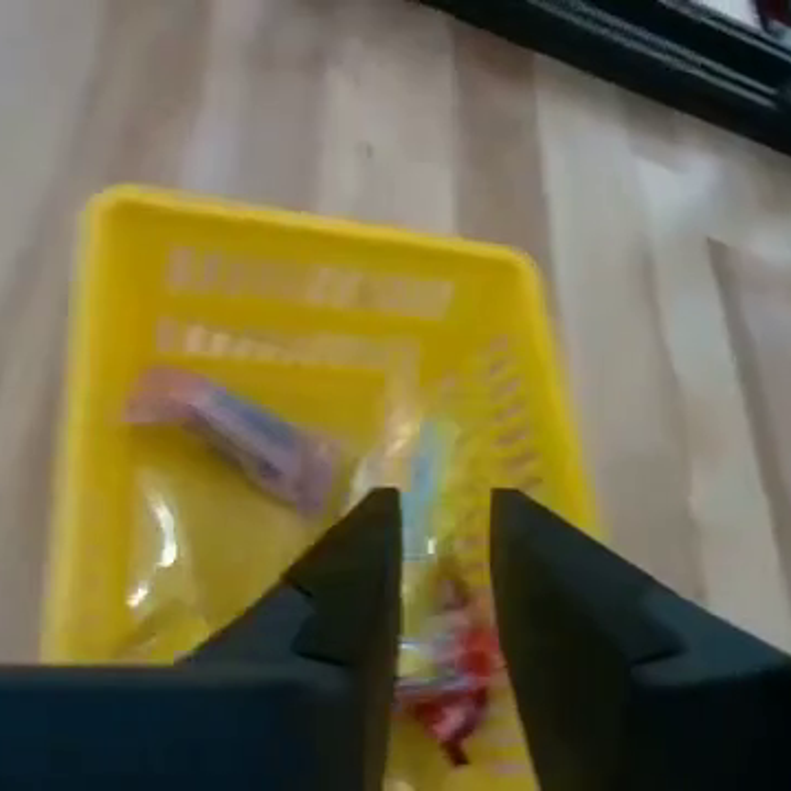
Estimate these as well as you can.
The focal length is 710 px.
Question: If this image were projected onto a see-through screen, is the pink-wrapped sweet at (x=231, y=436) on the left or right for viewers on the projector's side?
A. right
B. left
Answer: B

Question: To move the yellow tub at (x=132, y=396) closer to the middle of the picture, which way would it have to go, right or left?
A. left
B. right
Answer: B

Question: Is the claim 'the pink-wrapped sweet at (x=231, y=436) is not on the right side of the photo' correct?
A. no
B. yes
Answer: B

